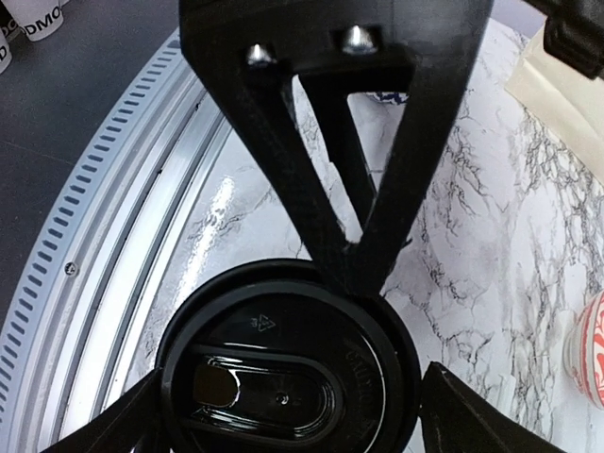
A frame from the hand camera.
Comparing how far the surface at (475, 397) and the surface at (495, 195) are from the camera, the nearer is the surface at (475, 397).
Measured point to point, the surface at (107, 417) and the surface at (136, 75) are 325 mm apart.
Between the surface at (107, 417) and the surface at (557, 145), the lens is nearest to the surface at (107, 417).
Of the surface at (545, 121) and the surface at (329, 149), the one nearer the lens is the surface at (329, 149).
The surface at (136, 75) lies at roughly 287 mm from the camera.
The Euclidean distance from the surface at (557, 145) to the surface at (545, 121) measures 35 mm.
